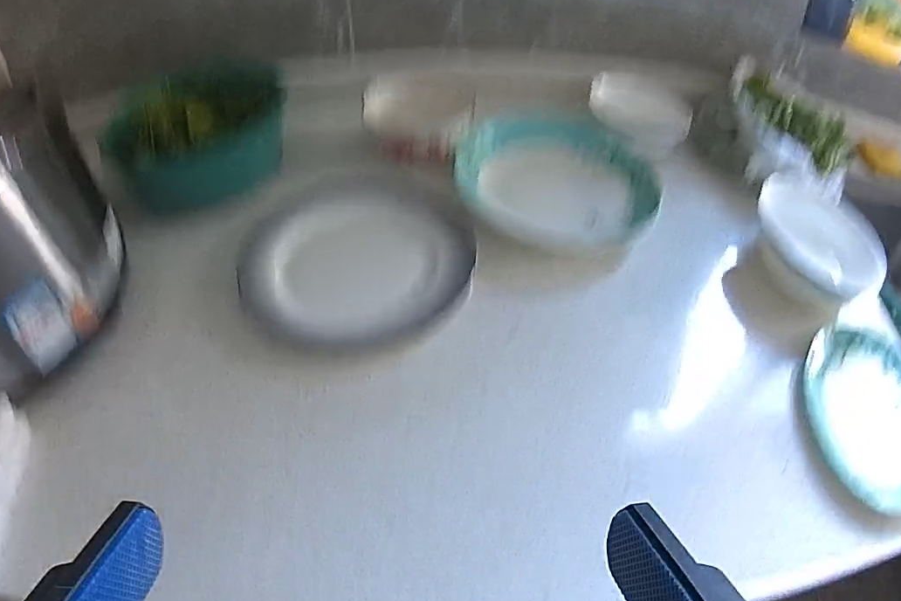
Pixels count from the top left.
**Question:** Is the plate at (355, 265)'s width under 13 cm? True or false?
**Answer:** false

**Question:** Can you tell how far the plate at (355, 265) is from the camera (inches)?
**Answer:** 22

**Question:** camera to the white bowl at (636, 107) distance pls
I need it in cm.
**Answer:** 57

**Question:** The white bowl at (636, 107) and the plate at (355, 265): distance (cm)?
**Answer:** 40

